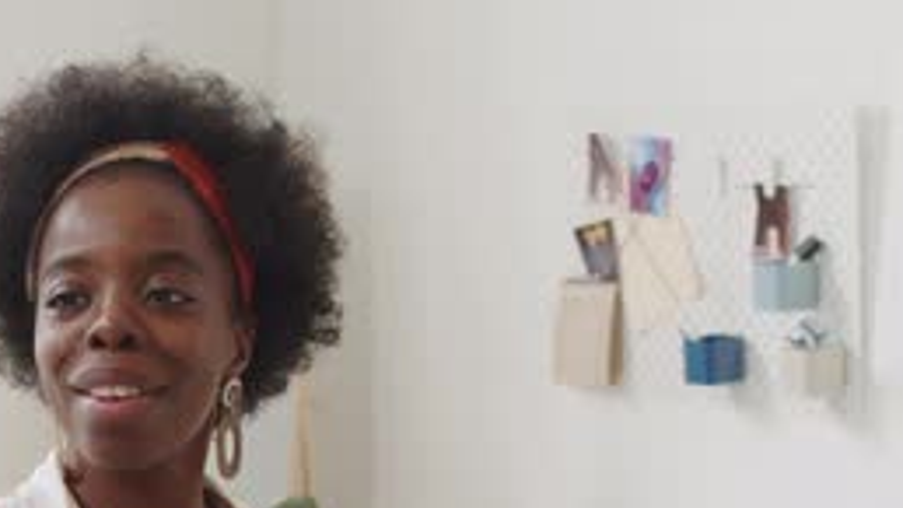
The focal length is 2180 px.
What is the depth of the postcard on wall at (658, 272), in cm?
365.0
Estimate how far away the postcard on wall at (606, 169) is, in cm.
375.8
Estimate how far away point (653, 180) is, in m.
3.643
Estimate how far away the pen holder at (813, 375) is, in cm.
327.9
